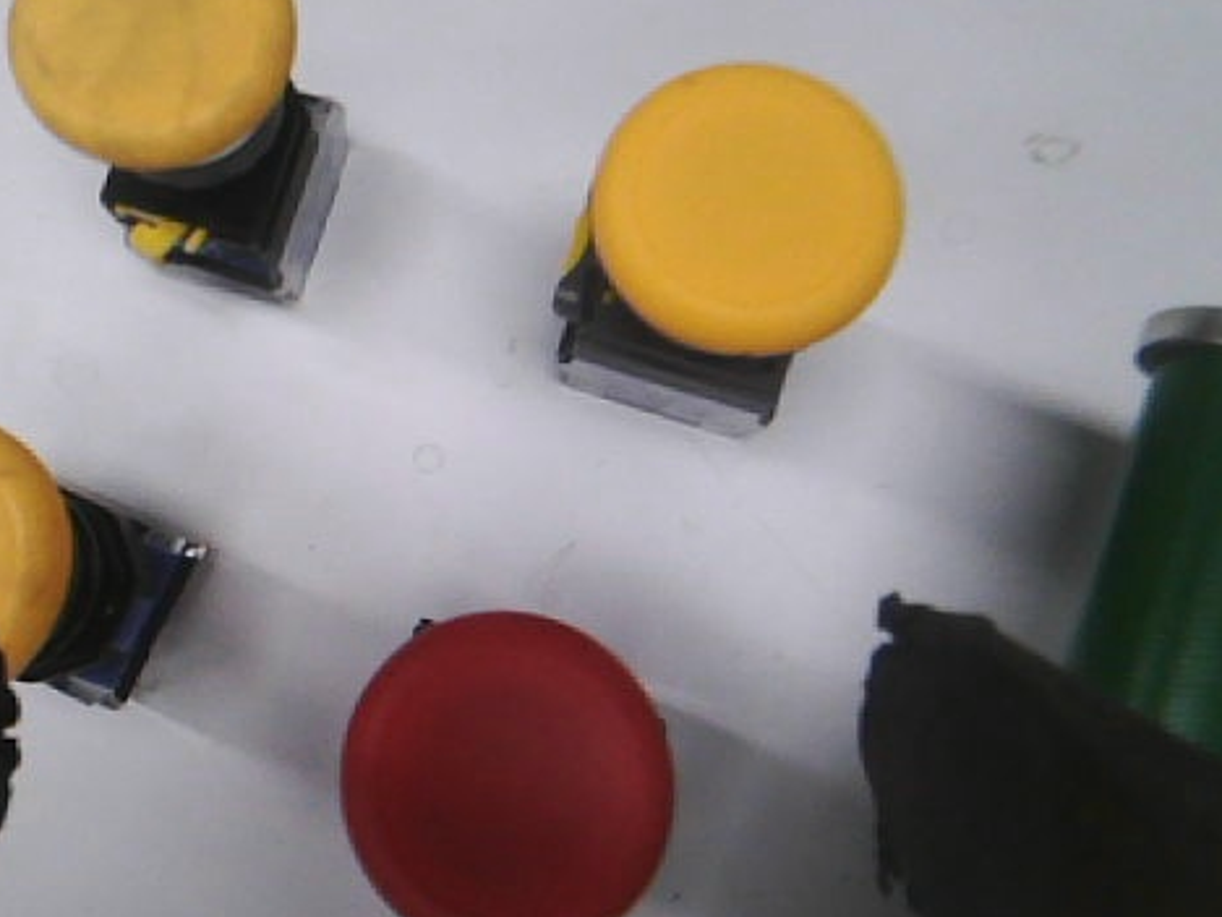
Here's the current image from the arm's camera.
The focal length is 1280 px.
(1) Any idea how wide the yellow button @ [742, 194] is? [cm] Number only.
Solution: 3.8
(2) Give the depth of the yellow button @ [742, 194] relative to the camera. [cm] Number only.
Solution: 15.9
